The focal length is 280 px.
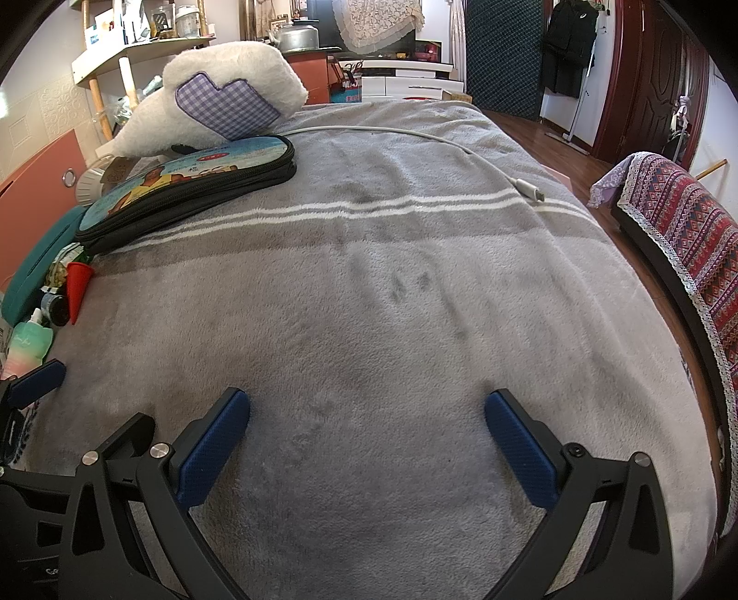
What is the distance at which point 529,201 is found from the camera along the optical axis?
0.822 ft

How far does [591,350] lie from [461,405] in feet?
0.35

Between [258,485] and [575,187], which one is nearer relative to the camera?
[258,485]

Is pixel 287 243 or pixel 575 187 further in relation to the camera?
pixel 575 187

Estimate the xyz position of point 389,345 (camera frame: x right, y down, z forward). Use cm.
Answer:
(1.3, 2.0, 16.0)

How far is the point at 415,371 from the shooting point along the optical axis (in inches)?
5.93

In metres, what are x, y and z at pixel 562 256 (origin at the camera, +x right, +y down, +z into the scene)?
(0.168, -0.045, 0.201)

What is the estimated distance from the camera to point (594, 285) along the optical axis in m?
0.18

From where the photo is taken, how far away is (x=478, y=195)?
255mm

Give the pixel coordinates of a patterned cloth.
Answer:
(682, 231)

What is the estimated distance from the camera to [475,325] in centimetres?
16.6

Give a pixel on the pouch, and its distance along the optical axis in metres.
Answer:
[185, 189], 0.230 metres

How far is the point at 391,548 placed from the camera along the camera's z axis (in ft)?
0.31

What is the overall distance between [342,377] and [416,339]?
0.156 ft

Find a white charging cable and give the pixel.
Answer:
(461, 148)

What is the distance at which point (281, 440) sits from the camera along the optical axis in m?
0.13

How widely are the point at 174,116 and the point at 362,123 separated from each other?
304 mm

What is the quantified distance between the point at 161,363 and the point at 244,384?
0.07m

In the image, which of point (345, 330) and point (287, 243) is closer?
point (345, 330)

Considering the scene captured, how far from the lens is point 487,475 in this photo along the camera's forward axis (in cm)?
11.4
